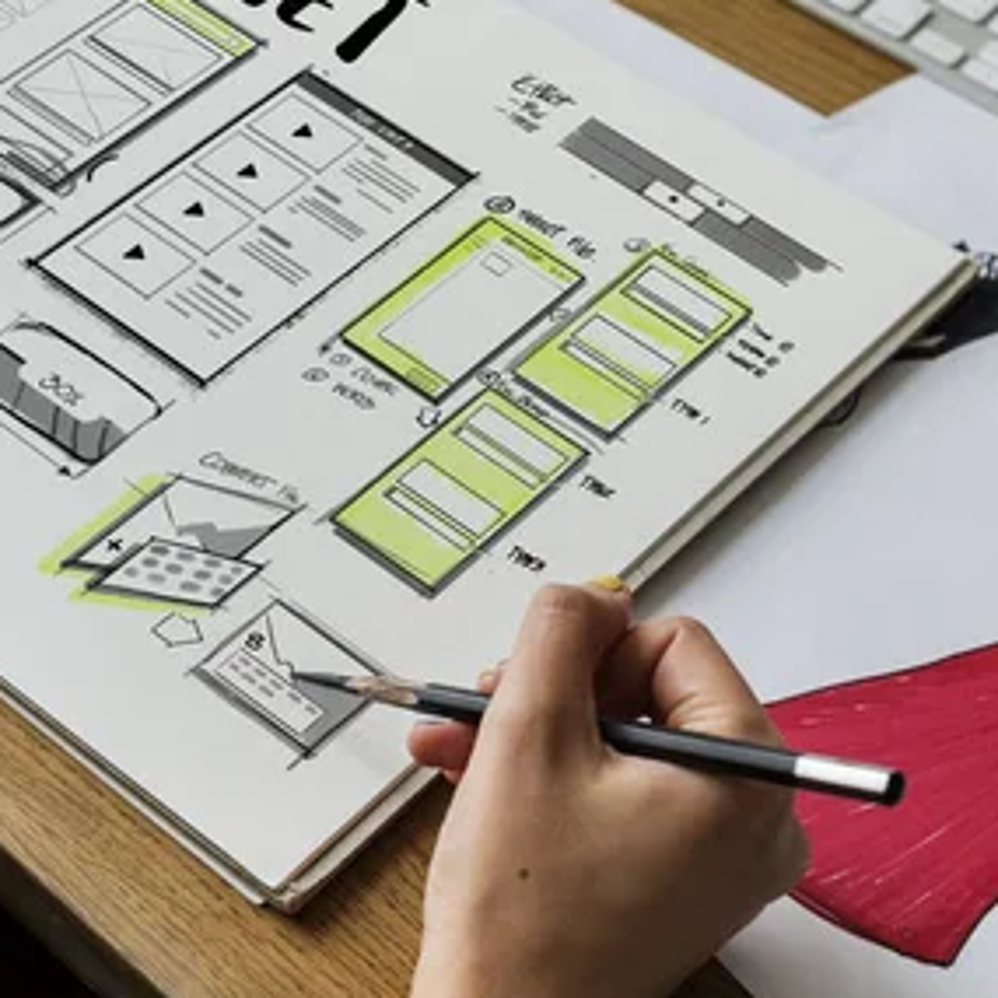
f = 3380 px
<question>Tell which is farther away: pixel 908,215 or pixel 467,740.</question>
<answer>pixel 908,215</answer>
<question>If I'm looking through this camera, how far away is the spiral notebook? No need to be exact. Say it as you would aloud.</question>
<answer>nine hundred thirteen millimetres</answer>
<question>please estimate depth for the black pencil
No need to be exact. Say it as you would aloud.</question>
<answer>eight hundred millimetres</answer>
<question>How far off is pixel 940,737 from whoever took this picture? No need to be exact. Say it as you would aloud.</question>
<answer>eight hundred thirty-six millimetres</answer>
